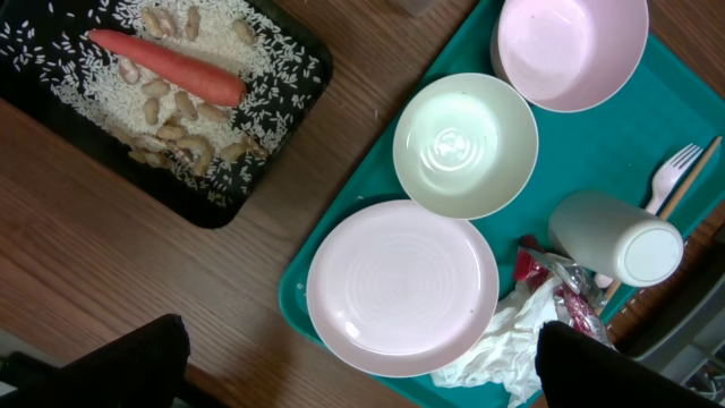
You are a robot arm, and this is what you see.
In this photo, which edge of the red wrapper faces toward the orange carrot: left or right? left
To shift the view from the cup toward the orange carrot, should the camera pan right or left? left
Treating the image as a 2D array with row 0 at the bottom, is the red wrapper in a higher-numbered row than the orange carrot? no
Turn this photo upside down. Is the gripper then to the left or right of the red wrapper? right
